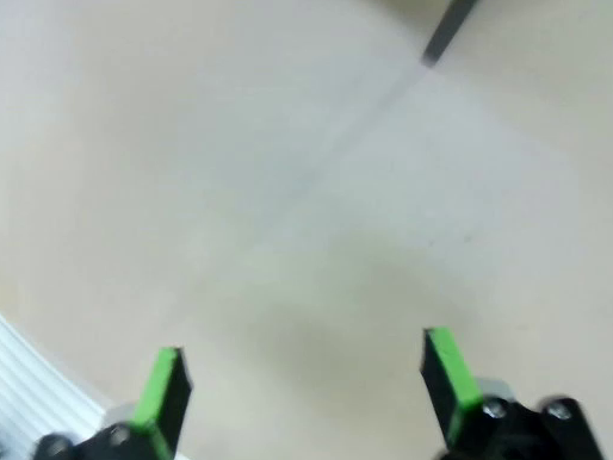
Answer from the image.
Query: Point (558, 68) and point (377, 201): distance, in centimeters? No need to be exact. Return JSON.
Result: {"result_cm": 18}
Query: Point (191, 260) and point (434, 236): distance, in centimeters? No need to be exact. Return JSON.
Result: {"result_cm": 18}
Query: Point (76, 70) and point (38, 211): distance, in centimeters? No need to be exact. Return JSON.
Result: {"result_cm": 13}
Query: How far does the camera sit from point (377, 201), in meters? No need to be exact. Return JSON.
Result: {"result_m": 0.30}
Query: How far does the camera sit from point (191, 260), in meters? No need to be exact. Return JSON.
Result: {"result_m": 0.31}
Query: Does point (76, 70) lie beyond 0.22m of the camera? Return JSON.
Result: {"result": true}
